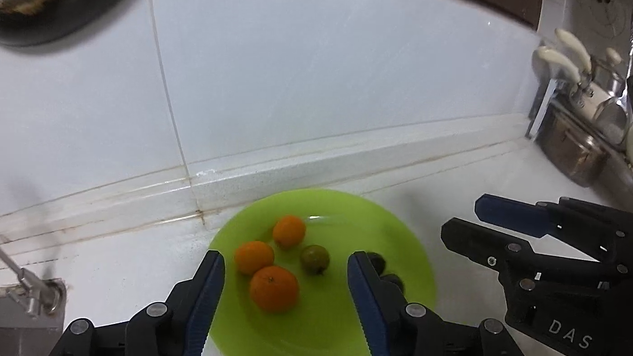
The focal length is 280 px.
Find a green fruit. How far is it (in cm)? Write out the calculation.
Position in the image: (312, 258)
Opposite edges: (314, 244), (314, 274)
Size in pixels = 274 - 244 = 30 px
True size ~ 2.8 cm
Depth = focal length * true size / size in pixels = 280 * 2.8 / 30 = 26.1 cm
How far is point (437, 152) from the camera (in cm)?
38.6
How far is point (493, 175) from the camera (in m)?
0.369
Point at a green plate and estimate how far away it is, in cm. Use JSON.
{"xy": [310, 349], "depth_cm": 19.9}
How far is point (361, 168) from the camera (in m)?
0.356
